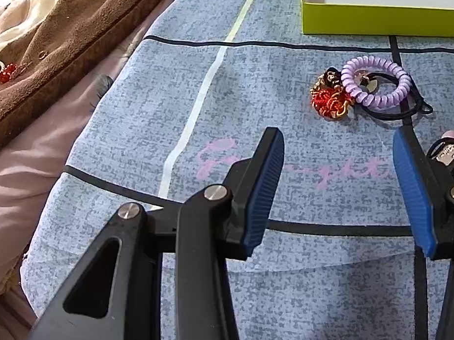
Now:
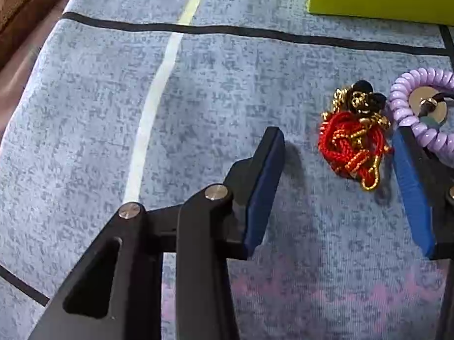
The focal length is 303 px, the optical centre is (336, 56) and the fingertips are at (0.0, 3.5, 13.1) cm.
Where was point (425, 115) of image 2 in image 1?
[362, 85]
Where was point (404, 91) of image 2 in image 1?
[352, 67]
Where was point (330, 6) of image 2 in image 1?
[315, 28]
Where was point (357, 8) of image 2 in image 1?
[333, 28]
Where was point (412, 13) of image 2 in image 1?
[371, 29]
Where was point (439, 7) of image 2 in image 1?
[391, 23]
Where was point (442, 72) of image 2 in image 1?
[379, 59]
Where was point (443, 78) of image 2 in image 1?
[379, 63]
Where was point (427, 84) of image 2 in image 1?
[369, 65]
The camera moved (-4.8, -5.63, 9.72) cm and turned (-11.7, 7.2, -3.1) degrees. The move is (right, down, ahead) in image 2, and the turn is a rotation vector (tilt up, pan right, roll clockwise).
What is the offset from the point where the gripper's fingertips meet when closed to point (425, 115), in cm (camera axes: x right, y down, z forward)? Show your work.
Match in image 1: (362, 85)
Lens distortion: small
Corrected for the turn = (362, 85) rotated by (11.7, -7.2, 3.1) degrees = (324, 23)
Disparity in x = 324 - 425 = -101 px
Pixels from centre = 324 - 336 = -12 px
Depth = (focal length * move right - pixels from centre * move ahead) / disparity = (303 * (-4.8) - (-12) * 9.72) / (-101) = (-1454.4 - (-116.64)) / (-101) = -1337.76 / (-101) = 13.2 cm
Right of the camera ≈ 4.0 cm
Down from the camera ≈ 2.7 cm
Offset = (right, down, depth) - fingertips = (4.0, 2.7, 13.2) - (0.0, 3.5, 13.1) = (4.0, -0.8, 0.1) cm
Between the fingers? maybe
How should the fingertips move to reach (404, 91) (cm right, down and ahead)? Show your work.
Match in image 1: (352, 67)
Lens distortion: small
Corrected for the turn = (352, 67) rotated by (11.7, -7.2, 3.1) degrees = (315, 4)
Disparity in x = 315 - 404 = -89 px
Pixels from centre = 315 - 336 = -21 px
Depth = (focal length * move right - pixels from centre * move ahead) / disparity = (303 * (-4.8) - (-21) * 9.72) / (-89) = (-1454.4 - (-204.12)) / (-89) = -1250.28 / (-89) = 14.0 cm
Right of the camera = (x - centre x) * depth / focal length = (404 - 336) * 14.0 / 303 = 3.1 cm
Down from the camera = (y - centre y) * depth / focal length = (91 - 56) * 14.0 / 303 = 1.6 cm
Offset = (right, down, depth) - fingertips = (3.1, 1.6, 14.0) - (0.0, 3.5, 13.1) = (3.1, -1.9, 0.9) cm
Between the fingers? maybe
